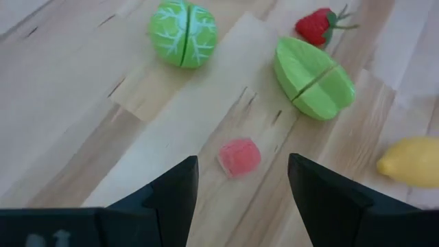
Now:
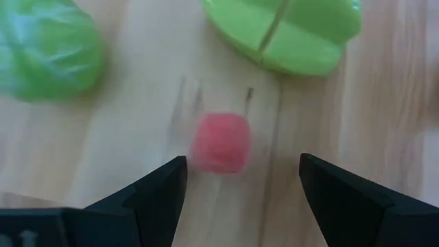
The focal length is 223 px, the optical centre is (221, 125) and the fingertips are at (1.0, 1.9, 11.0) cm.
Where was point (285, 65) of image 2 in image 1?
[309, 105]
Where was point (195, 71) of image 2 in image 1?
[253, 87]
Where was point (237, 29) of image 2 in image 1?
[292, 77]
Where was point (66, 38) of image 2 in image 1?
[209, 39]
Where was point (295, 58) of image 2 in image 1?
[315, 104]
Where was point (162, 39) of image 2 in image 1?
[241, 60]
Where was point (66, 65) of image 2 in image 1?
[200, 52]
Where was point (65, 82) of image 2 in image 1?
[194, 60]
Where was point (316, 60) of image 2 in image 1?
[325, 110]
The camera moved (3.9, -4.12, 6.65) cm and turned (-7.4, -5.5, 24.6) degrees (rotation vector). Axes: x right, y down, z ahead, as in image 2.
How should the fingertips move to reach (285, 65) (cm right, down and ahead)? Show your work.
Same point in image 1: (309, 105)
Lens distortion: small
With the camera's turn undone = (309, 105) rotated by (7.4, 5.5, -24.6) degrees = (313, 32)
Disparity in y = 32 − 65 = -33 px
Pixels from centre = 32 − 125 = -93 px
Depth = (focal length × move down − pixels from centre × move ahead) / disparity = (223 × (-4.12) − (-93) × 6.65) / (-33) = (-918.76 − (-618.45)) / (-33) = -300.31 / (-33) = 9.1 cm
Right of the camera = (x − centre x) × depth / focal length = (285 − 221) × 9.1 / 223 = 2.6 cm
Down from the camera = (y − centre y) × depth / focal length = (65 − 125) × 9.1 / 223 = -2.4 cm
From the fingertips = (right, down, depth) − fingertips = (2.6, -2.4, 9.1) − (1.0, 1.9, 11.0) = (1.6, -4.3, -1.9) cm
Between the fingers? no
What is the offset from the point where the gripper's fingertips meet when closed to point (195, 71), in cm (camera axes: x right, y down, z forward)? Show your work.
Same point in image 1: (253, 87)
Lens distortion: small
With the camera's turn undone = (253, 87) rotated by (7.4, 5.5, -24.6) degrees = (250, 41)
Disparity in x = 250 − 195 = 55 px
Pixels from centre = 250 − 221 = 29 px
Depth = (focal length × move right − pixels from centre × move ahead) / disparity = (223 × 3.9 − 29 × 6.65) / 55 = (869.7 − 192.85) / 55 = 676.85 / 55 = 12.3 cm
Right of the camera = (x − centre x) × depth / focal length = (195 − 221) × 12.3 / 223 = -1.4 cm
Down from the camera = (y − centre y) × depth / focal length = (71 − 125) × 12.3 / 223 = -3.0 cm
From the fingertips = (right, down, depth) − fingertips = (-1.4, -3.0, 12.3) − (1.0, 1.9, 11.0) = (-2.4, -4.9, 1.3) cm
Between the fingers? no
